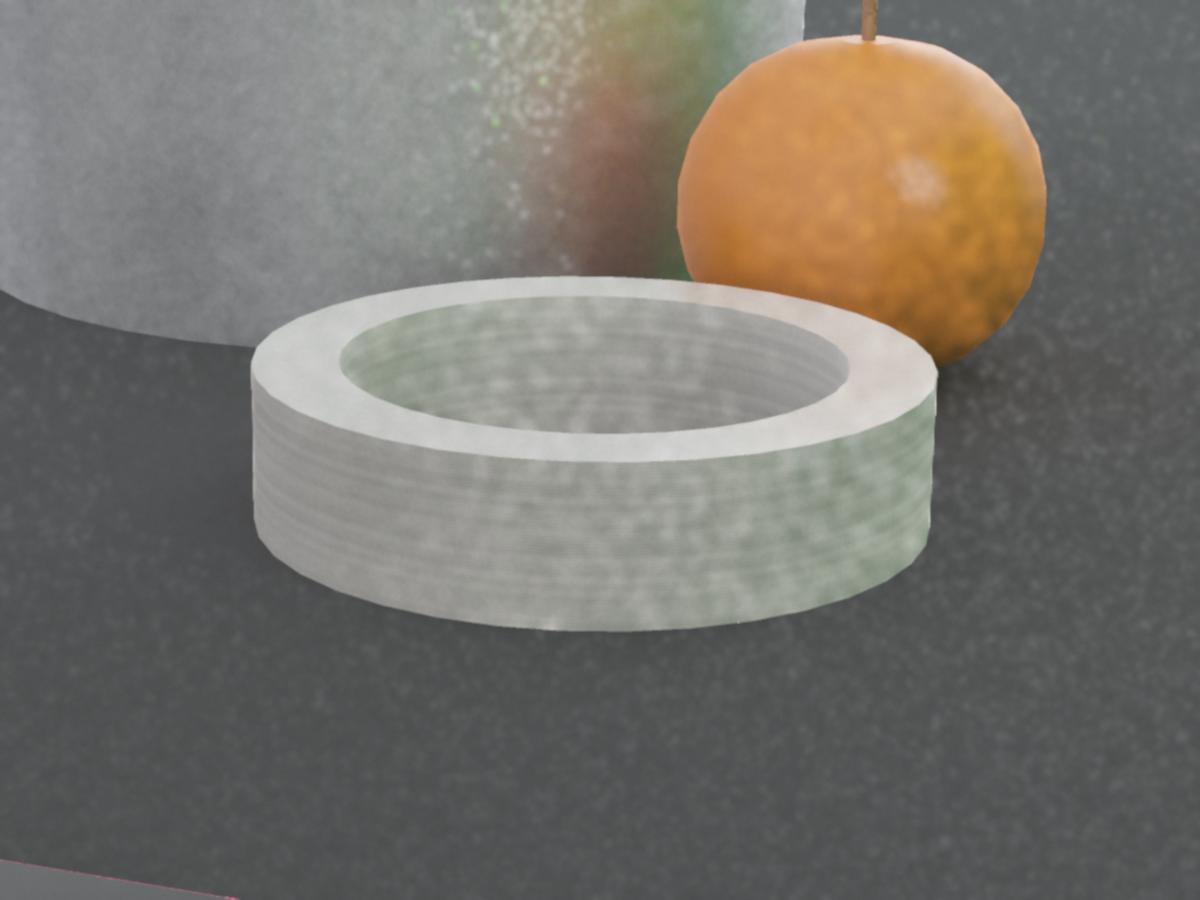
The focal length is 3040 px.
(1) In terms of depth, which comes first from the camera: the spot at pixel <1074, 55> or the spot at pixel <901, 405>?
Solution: Should be the spot at pixel <901, 405>.
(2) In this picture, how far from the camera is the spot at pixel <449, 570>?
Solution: Estimated at 16.2 inches.
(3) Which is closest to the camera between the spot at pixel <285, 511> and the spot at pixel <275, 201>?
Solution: The spot at pixel <285, 511> is the nearer one.
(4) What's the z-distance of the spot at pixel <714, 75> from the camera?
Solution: Close to 21.9 inches.
